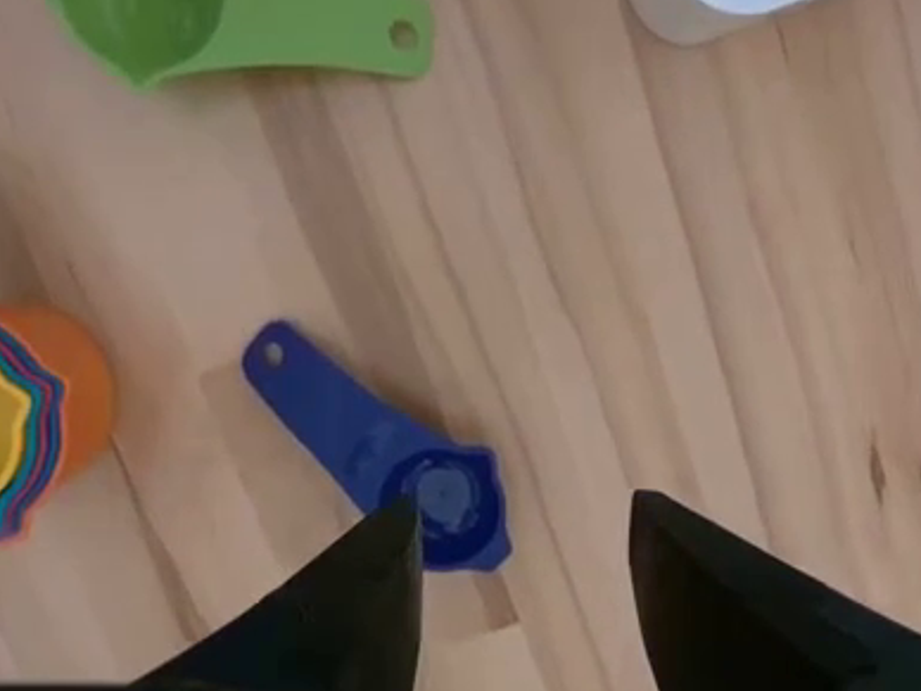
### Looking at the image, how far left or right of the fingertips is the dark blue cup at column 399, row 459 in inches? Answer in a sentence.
To line the gripper up with the dark blue cup at column 399, row 459, it needs to move 1.3 inches left.

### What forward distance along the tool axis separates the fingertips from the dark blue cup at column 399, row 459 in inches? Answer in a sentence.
The dark blue cup at column 399, row 459 lies ahead of the gripper tips, along the gripper axis, by 7.0 inches.

